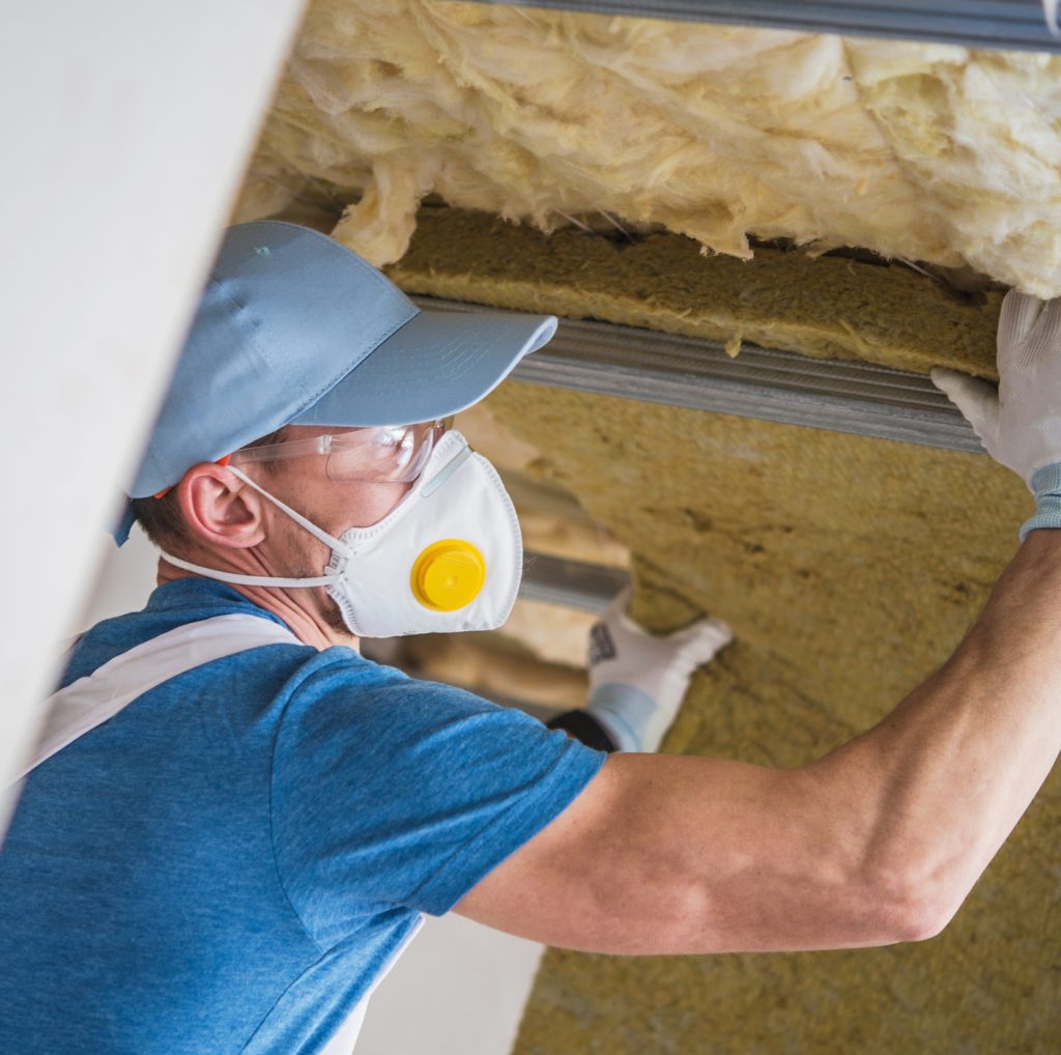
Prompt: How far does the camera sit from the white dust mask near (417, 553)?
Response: 115.8 cm.

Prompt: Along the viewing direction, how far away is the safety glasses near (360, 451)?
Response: 114.7 cm.

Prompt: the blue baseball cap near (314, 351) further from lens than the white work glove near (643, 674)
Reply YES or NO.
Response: NO.

